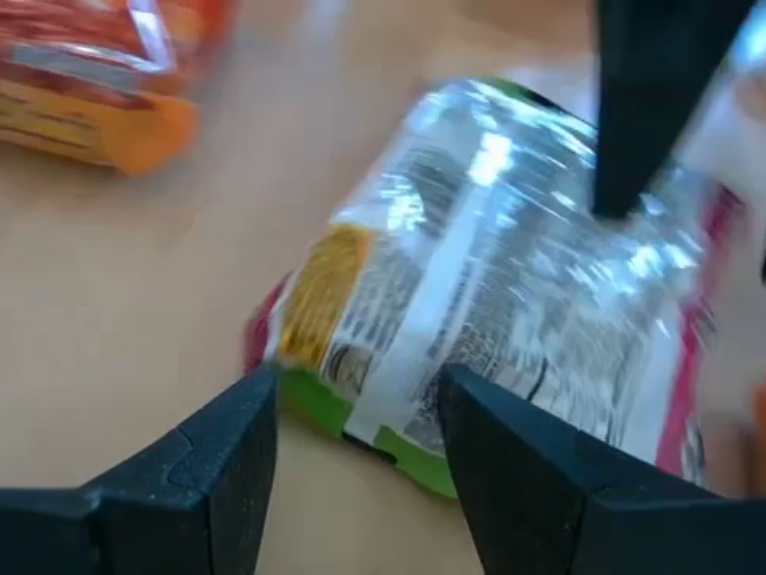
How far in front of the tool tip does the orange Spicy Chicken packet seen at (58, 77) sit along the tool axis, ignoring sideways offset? 6.4 cm
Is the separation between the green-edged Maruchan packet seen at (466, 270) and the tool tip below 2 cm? no
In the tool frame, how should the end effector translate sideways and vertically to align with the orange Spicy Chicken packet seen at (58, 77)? 8.3 cm to the left, 6.3 cm up
